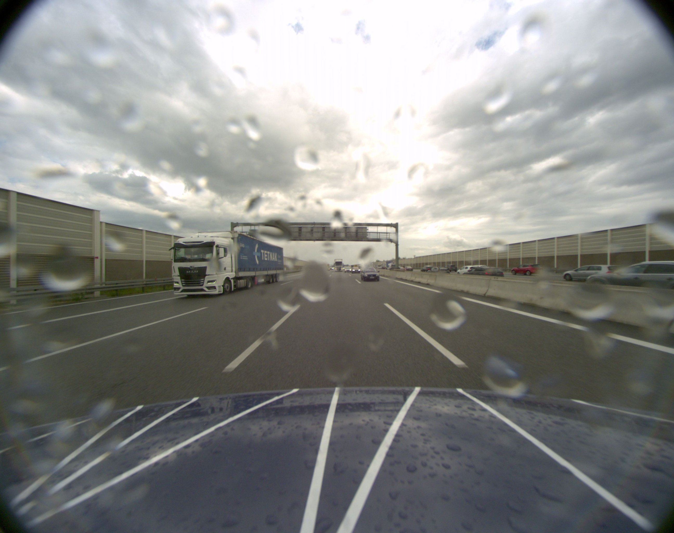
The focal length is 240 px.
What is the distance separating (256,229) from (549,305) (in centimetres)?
3701

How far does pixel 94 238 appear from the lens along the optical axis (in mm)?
15231

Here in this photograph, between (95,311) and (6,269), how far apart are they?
18.5 ft

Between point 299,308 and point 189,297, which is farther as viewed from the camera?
point 189,297

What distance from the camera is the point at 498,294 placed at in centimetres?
1020

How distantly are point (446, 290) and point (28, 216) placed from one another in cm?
2309

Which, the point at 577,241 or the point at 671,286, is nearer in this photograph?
the point at 671,286

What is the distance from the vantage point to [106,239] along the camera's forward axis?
19.9 meters

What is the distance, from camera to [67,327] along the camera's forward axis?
290 inches

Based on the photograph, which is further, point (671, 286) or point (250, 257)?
point (250, 257)

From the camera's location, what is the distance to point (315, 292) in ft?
49.7

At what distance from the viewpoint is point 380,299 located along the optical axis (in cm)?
1163

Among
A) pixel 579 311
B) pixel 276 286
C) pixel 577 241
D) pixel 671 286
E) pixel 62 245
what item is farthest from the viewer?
pixel 577 241

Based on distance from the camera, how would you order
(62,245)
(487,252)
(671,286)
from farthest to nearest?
1. (487,252)
2. (62,245)
3. (671,286)

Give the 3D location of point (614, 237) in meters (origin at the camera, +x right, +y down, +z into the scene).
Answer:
(34.92, -4.04, 29.97)

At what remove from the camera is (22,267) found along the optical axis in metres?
11.7

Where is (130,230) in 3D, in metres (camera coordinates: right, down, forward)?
(-19.40, -3.62, 22.14)

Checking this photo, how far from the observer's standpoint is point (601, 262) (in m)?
31.4

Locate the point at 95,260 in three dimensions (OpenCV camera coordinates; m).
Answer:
(-15.61, -0.57, 15.20)

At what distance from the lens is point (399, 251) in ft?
124

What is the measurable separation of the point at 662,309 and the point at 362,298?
9.12 m

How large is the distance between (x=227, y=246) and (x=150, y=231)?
626 inches

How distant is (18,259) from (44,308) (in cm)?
298
